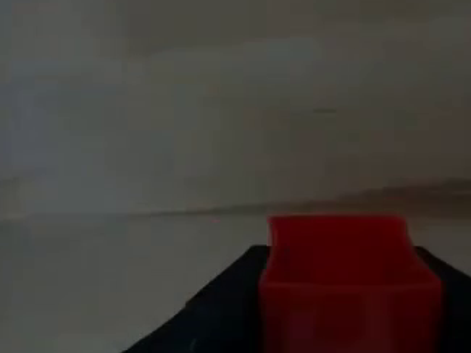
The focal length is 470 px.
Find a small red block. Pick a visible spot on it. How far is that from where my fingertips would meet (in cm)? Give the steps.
Where the fingertips would meet: pixel (339, 264), depth ≈ 10.9 cm
Small red block: pixel (351, 301), depth ≈ 7.7 cm
Forward = object depth - fingertip depth = 7.7 - 10.9 = -3.2 cm
Right of the fingertips ≈ -0.1 cm
Down from the fingertips ≈ 0.1 cm
Total distance = sqrt(forward^2 + right^2 + down^2) = sqrt((-3.2)^2 + (-0.1)^2 + 0.1^2) = 3.2 cm
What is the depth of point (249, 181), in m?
0.140
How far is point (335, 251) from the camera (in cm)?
9.8
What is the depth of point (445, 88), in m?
0.121
